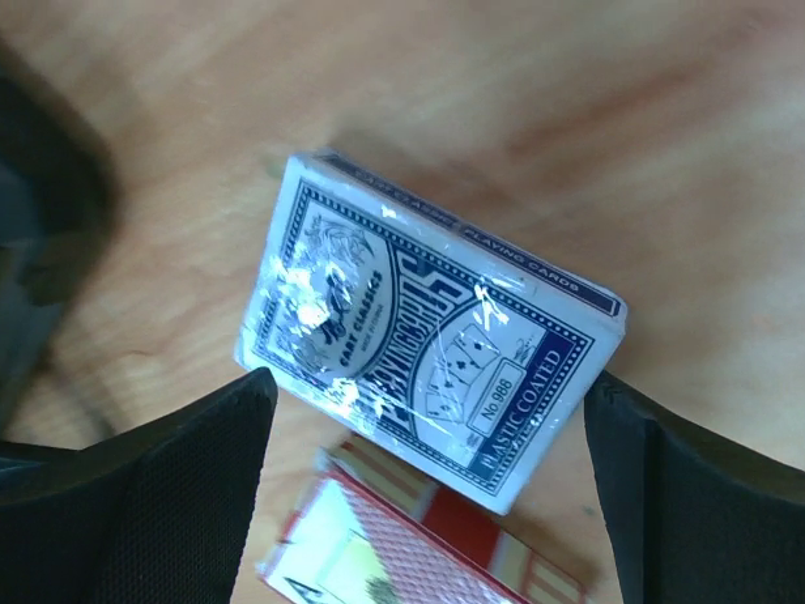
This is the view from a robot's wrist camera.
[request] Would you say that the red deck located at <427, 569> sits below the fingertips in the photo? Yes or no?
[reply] yes
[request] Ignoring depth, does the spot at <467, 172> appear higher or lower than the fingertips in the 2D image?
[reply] higher
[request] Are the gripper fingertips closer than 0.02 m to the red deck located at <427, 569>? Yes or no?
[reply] no
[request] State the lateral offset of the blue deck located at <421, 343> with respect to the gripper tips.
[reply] left by 0.002 m
